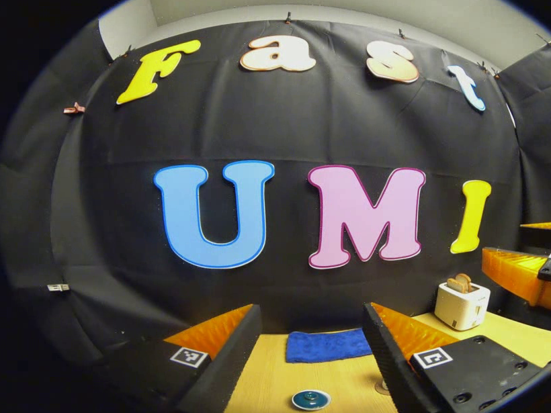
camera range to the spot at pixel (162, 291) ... 57 centimetres
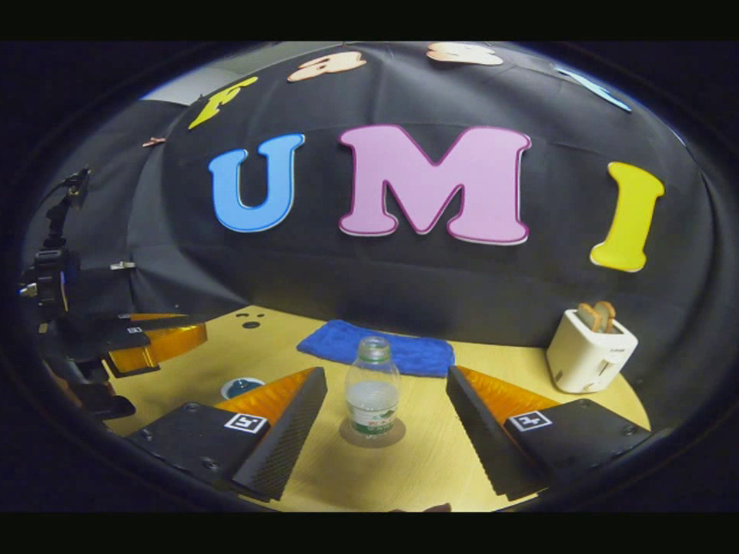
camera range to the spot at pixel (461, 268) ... 58 centimetres
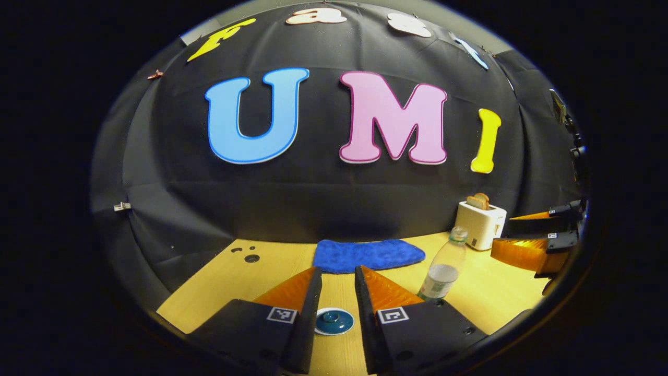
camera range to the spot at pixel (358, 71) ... 34 centimetres
